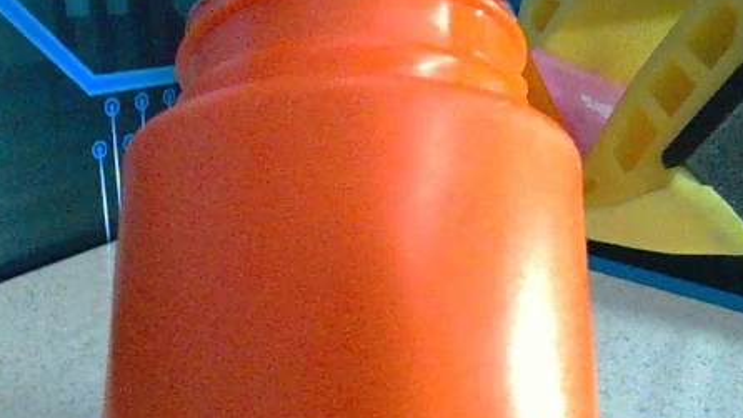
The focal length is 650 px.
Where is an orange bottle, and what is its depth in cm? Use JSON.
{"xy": [350, 323], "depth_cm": 5.2}
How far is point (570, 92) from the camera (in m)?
0.154
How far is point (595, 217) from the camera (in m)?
0.139
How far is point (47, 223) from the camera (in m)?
0.595
